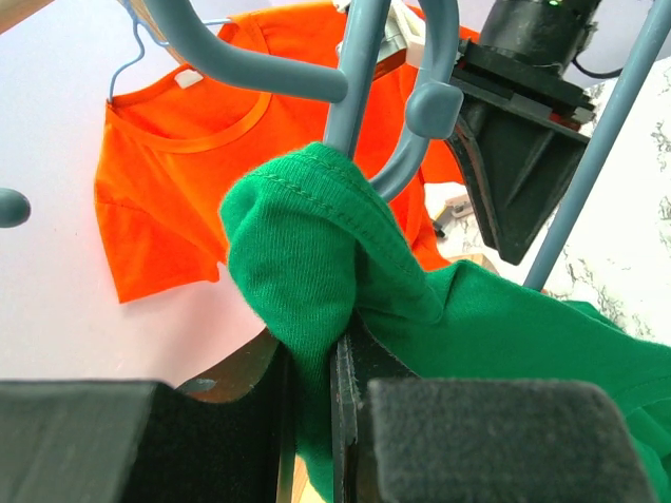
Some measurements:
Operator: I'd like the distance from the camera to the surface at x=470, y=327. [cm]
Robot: about 14.4 centimeters
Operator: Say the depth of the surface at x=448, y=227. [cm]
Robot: about 70.8 centimeters
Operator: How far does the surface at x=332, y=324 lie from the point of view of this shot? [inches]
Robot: about 3.9 inches
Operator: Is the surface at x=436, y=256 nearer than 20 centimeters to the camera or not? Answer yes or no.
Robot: no
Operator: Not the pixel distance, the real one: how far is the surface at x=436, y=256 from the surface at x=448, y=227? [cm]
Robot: about 21.5 centimeters
